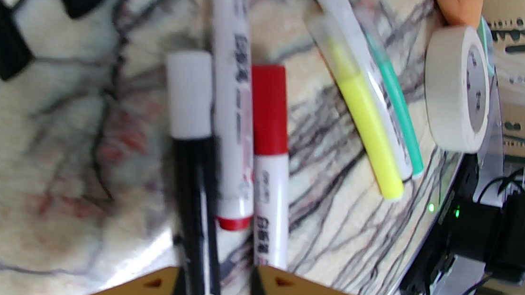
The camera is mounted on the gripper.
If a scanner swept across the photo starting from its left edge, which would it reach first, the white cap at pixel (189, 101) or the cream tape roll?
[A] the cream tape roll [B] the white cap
[B] the white cap
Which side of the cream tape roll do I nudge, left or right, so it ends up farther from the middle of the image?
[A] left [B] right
[A] left
